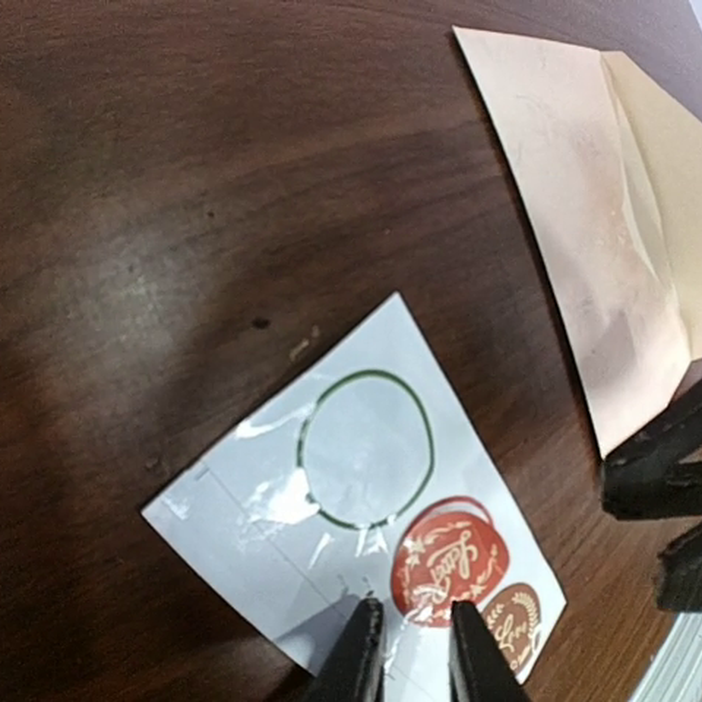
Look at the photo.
Q: With a depth crop keeping only points closer than some threshold, which of the pale cream envelope @ (x=620, y=250) or the red seal sticker @ (x=436, y=565) could be kept while the other is removed?
A: the red seal sticker
Q: If the pale cream envelope @ (x=620, y=250) stays put and the red seal sticker @ (x=436, y=565) is nudged so they separate, which way is the red seal sticker @ (x=436, y=565) nudged, right or left, as the camera sees it?
A: left
Q: Of the statements the red seal sticker @ (x=436, y=565) is nearer or the pale cream envelope @ (x=620, y=250) is nearer, regarding closeness to the lens, which one holds?
A: the red seal sticker is nearer
Q: To keep the pale cream envelope @ (x=620, y=250) in view, which half of the photo should you cover, the left or right?
A: left
